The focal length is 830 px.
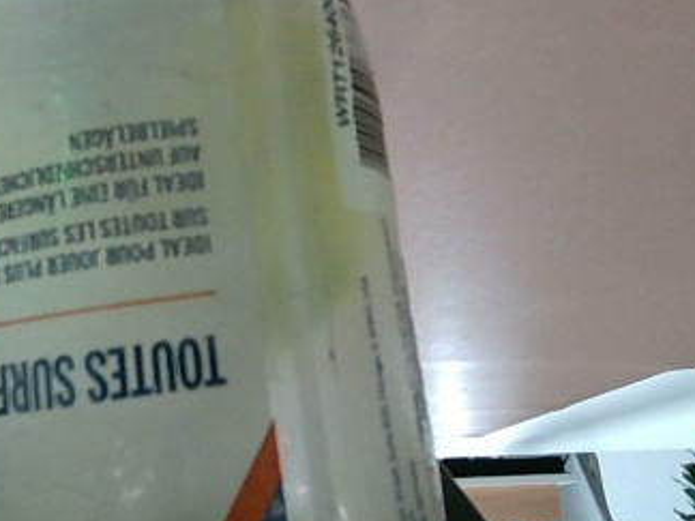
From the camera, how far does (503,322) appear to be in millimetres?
484

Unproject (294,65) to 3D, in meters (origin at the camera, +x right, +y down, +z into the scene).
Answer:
(-0.007, -0.027, 0.112)

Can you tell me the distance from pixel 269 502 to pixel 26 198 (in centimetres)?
4.9

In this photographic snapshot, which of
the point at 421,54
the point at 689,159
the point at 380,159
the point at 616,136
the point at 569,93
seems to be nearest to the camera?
the point at 380,159

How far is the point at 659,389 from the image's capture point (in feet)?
2.54

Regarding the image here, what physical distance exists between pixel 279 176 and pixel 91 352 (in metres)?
0.03

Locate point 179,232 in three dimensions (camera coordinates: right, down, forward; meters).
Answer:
(-0.021, -0.004, 0.103)

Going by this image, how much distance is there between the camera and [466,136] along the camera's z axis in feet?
0.83

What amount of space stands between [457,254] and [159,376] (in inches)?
10.72

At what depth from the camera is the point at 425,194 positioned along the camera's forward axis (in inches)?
11.69

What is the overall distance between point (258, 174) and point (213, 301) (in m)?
0.02

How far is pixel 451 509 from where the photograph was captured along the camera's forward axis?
141 mm

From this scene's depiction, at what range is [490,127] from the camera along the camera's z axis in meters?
0.25

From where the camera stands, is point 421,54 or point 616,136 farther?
point 616,136

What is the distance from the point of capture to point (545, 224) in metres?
0.34

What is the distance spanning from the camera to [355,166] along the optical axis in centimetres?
11.7

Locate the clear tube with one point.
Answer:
[174,311]

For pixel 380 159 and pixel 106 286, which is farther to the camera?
pixel 380 159
